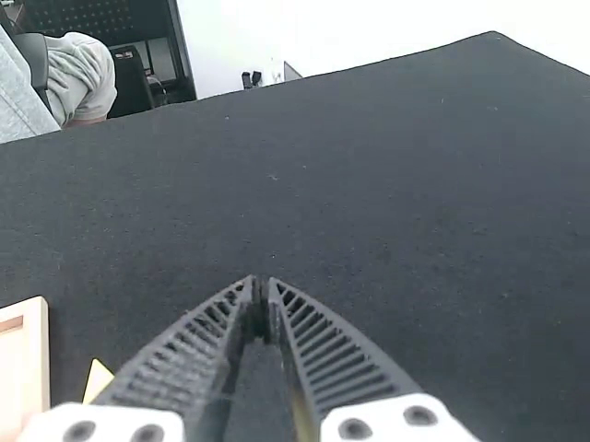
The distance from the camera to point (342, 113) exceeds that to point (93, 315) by 11.0 cm.
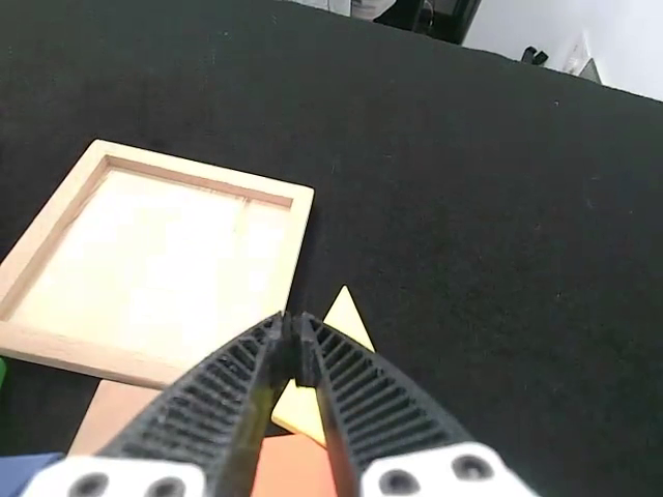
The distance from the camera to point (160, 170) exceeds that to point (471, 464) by 16.3 cm.
